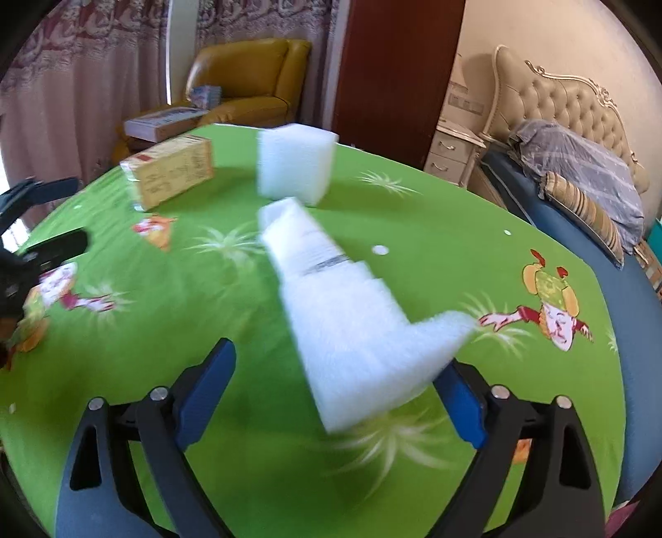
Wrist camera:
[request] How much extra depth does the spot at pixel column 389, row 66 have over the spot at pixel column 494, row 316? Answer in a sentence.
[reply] How much farther the spot at pixel column 389, row 66 is than the spot at pixel column 494, row 316 from the camera: 10.9 in.
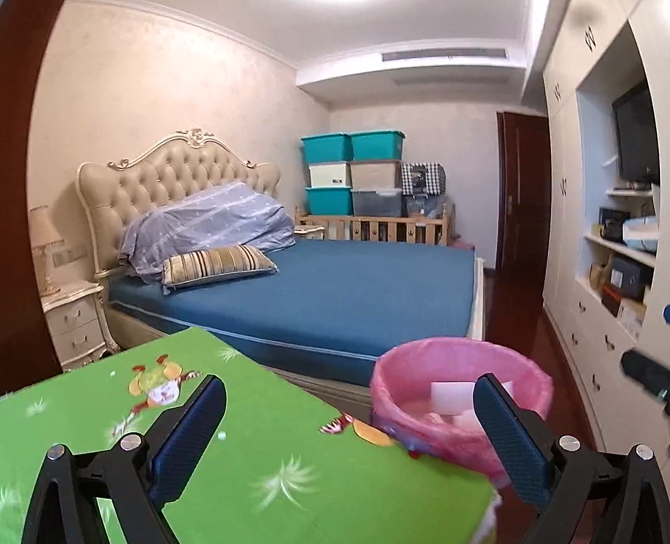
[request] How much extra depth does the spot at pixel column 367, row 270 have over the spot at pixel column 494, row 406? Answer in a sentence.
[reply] How much farther the spot at pixel column 367, row 270 is than the spot at pixel column 494, row 406 from the camera: 55.3 in.
